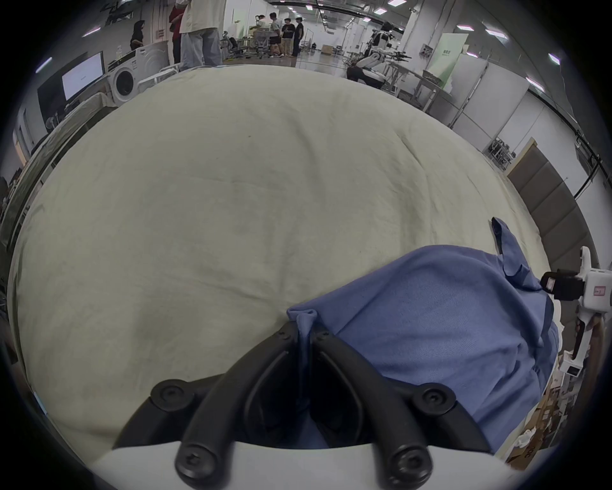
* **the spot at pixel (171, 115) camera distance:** 19 centimetres.
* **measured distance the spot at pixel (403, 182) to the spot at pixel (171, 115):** 36 centimetres.
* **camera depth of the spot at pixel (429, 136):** 32 centimetres.
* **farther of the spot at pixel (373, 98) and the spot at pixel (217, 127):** The spot at pixel (373, 98).
